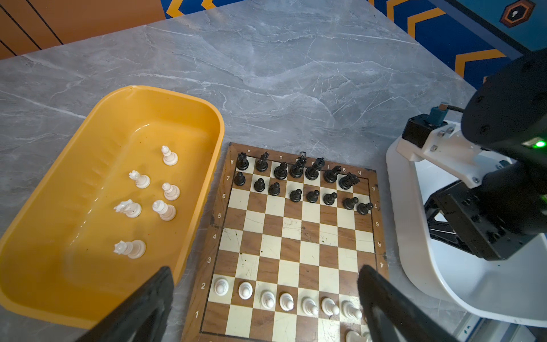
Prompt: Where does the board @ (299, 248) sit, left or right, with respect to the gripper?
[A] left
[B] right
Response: [B]

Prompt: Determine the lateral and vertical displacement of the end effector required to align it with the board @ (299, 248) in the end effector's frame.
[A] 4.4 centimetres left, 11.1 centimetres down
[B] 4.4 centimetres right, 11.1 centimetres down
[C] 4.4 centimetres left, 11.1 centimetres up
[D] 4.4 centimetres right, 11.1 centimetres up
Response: [B]

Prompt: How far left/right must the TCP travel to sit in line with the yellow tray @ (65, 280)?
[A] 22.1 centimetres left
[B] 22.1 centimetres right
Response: [A]

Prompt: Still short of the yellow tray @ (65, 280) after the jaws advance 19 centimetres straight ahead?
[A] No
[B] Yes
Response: [A]

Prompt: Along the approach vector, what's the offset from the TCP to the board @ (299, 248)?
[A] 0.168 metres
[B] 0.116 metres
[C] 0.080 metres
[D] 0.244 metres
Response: [B]

